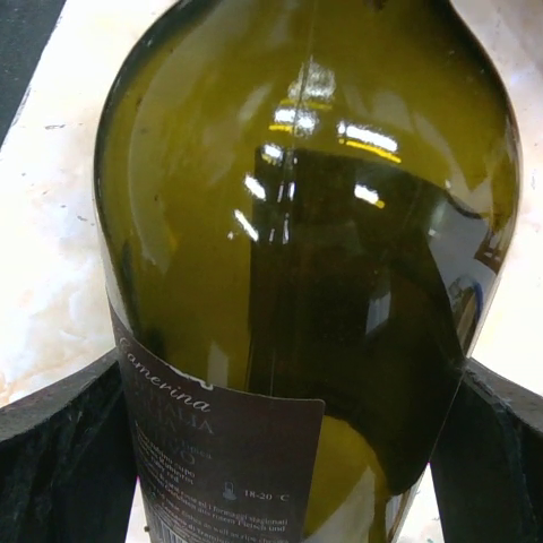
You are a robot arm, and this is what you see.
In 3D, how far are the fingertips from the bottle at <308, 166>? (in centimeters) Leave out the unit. 9.1
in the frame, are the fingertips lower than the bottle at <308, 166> yes
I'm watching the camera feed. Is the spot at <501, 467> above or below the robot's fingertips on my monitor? below
